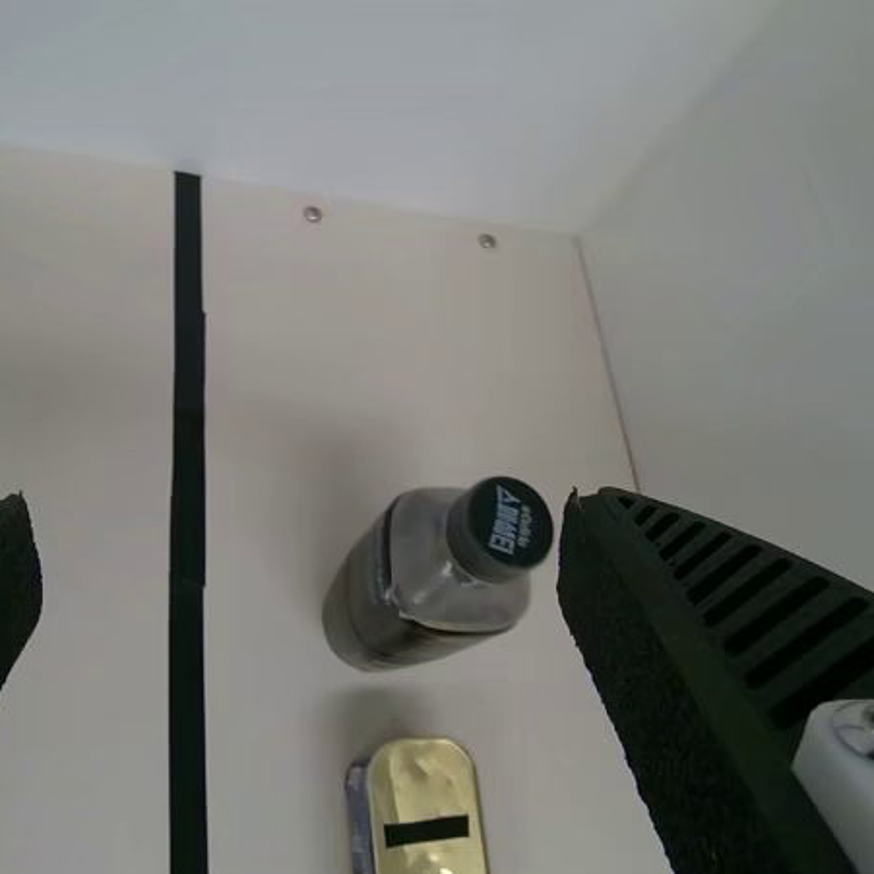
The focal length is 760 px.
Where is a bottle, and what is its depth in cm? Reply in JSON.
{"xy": [433, 582], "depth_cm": 31.4}
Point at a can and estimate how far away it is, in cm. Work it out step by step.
Location: (415, 812)
Edges: (351, 841), (480, 831)
Size in pixels = sqrt((480 - 351)^2 + (841 - 831)^2) = 129 px
True size: about 6.2 cm
Depth = focal length * true size / size in pixels = 760 * 6.2 / 129 = 36.5 cm
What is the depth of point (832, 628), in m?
0.078
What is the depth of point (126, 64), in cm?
44.9
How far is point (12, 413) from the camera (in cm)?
42.1
